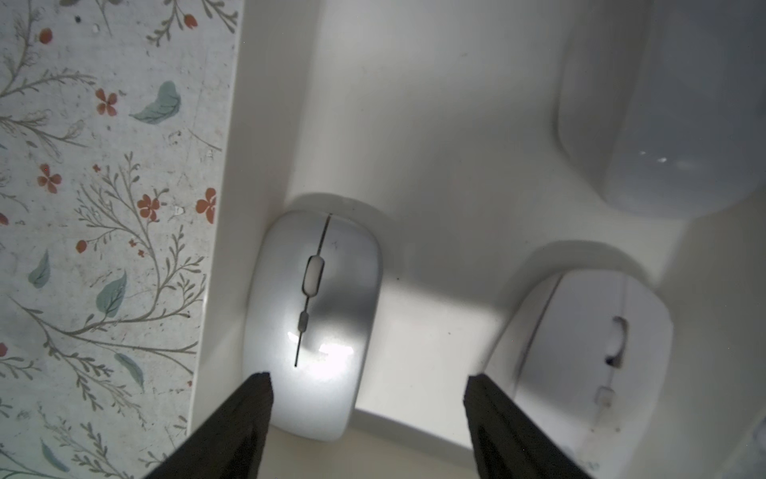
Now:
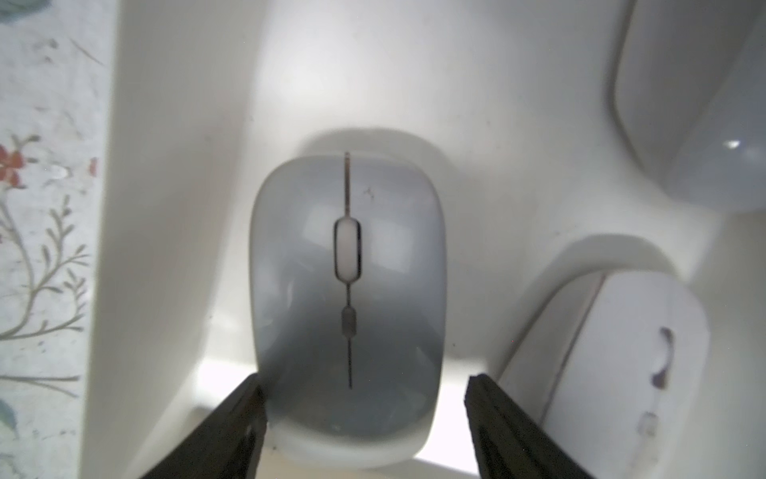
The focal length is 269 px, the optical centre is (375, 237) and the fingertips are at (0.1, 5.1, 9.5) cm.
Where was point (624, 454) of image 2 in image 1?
[584, 421]
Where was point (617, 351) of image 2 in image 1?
[573, 335]
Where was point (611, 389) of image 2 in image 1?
[569, 366]
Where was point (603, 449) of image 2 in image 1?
[565, 416]
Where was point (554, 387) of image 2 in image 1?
[522, 364]
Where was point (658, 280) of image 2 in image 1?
[611, 276]
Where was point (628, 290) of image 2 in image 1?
[582, 286]
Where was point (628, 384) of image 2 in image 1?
[584, 364]
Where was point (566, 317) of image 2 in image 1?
[533, 309]
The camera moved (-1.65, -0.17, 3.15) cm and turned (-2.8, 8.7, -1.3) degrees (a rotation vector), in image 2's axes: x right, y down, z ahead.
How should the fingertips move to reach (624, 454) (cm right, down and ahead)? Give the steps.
Match in image 1: (584, 421)
Lens distortion: small
Without the rotation = (584, 421) rotated by (2.8, -8.7, 1.3) degrees = (517, 390)
Disparity in x = 517 − 624 = -107 px
Pixels from centre = 517 − 375 = 142 px
Depth = (focal length × move right − pixels from centre × move ahead) / disparity = (269 × (-1.65) − 142 × 3.15) / (-107) = (-443.85 − 447.3) / (-107) = -891.15 / (-107) = 8.3 cm
Right of the camera ≈ 7.8 cm
Down from the camera ≈ 6.3 cm
From the fingertips = (right, down, depth) − fingertips = (7.8, 6.3, 8.3) − (0.1, 5.1, 9.5) = (7.7, 1.2, -1.2) cm
Between the fingers? no
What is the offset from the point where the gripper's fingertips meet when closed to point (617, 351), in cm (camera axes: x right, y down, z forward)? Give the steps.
Match in image 1: (573, 335)
Lens distortion: small
Without the rotation = (573, 335) rotated by (2.8, -8.7, 1.3) degrees = (512, 316)
Disparity in x = 512 − 617 = -105 px
Pixels from centre = 512 − 375 = 137 px
Depth = (focal length × move right − pixels from centre × move ahead) / disparity = (269 × (-1.65) − 137 × 3.15) / (-105) = (-443.85 − 431.55) / (-105) = -875.4 / (-105) = 8.3 cm
Right of the camera ≈ 7.6 cm
Down from the camera ≈ 3.3 cm
From the fingertips = (right, down, depth) − fingertips = (7.6, 3.3, 8.3) − (0.1, 5.1, 9.5) = (7.5, -1.8, -1.2) cm
Between the fingers? no
